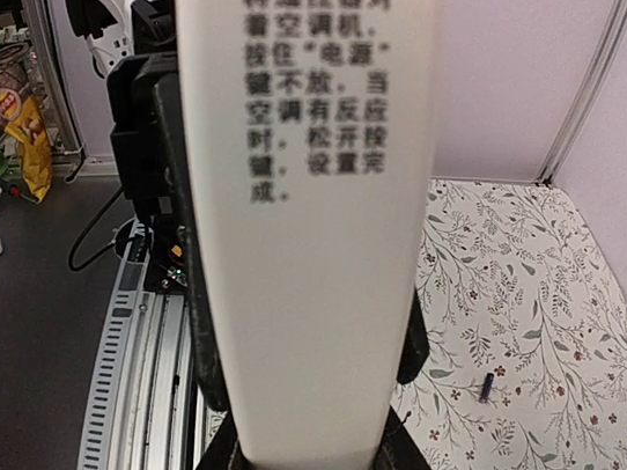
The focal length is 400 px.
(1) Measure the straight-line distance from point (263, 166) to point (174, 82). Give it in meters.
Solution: about 0.066 metres
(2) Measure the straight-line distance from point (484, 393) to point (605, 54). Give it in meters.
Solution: about 0.652 metres
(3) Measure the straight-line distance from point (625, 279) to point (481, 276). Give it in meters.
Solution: about 0.316 metres
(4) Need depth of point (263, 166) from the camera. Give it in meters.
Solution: about 0.043 metres
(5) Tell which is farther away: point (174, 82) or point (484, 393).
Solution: point (484, 393)
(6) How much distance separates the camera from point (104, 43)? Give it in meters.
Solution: about 0.365 metres
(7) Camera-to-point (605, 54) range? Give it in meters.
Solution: about 0.559 metres
